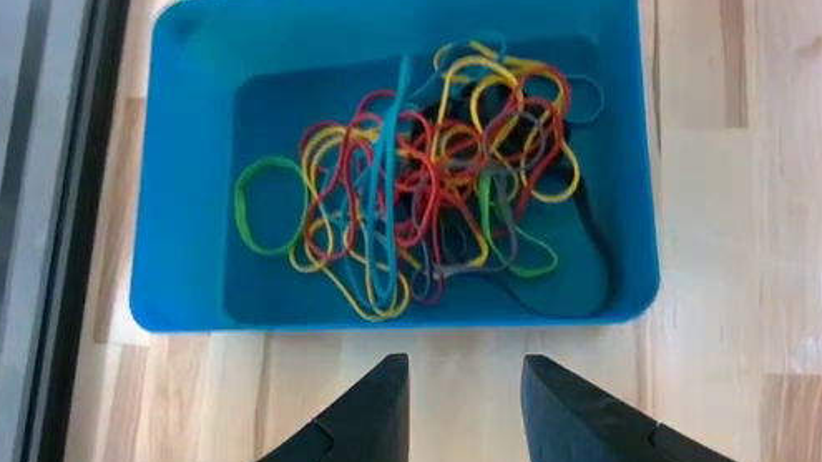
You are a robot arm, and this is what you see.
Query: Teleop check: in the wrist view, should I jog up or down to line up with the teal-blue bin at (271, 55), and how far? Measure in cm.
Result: up: 7.6 centimetres
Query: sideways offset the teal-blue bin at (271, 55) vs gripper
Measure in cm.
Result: left: 10.5 centimetres
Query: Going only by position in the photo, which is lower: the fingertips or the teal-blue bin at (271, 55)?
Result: the fingertips
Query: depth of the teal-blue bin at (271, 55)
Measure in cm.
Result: ~34.2 centimetres
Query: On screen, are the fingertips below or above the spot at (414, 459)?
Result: above
